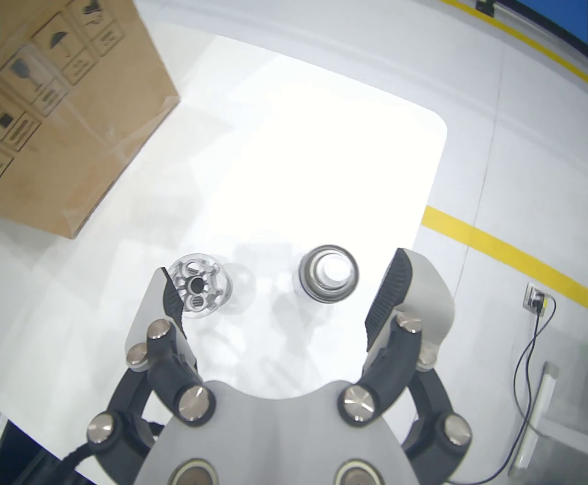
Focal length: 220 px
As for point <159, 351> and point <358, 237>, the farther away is point <358, 237>.
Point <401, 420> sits 76 centimetres from the camera.
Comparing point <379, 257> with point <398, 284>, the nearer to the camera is point <398, 284>.
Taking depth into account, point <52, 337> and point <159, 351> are 29 centimetres apart.
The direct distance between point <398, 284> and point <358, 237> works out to 18 centimetres.
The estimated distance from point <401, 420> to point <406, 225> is 87 centimetres.
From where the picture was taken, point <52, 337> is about 24 centimetres away.
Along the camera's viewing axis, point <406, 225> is 26 centimetres out.
